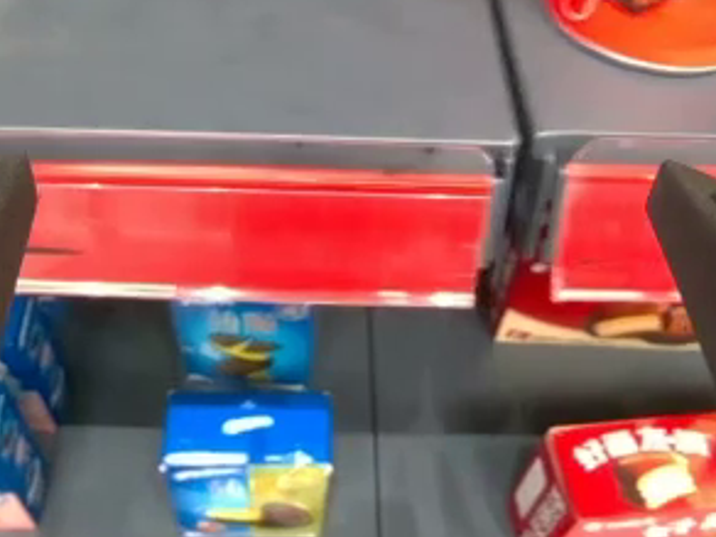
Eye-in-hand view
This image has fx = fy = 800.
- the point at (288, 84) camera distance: 8.7 inches
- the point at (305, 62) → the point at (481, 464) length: 15.7 inches
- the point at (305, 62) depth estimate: 9.0 inches
